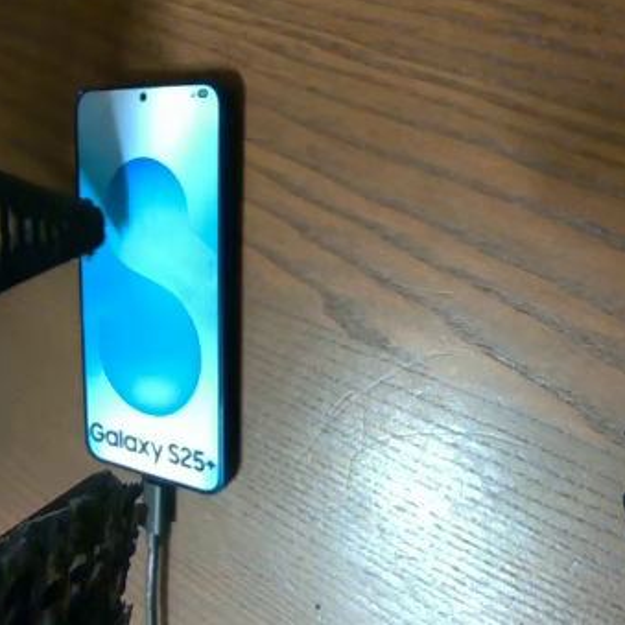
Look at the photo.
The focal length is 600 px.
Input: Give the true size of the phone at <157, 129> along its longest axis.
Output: 15.6 cm
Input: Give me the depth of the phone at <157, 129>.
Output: 22.4 cm
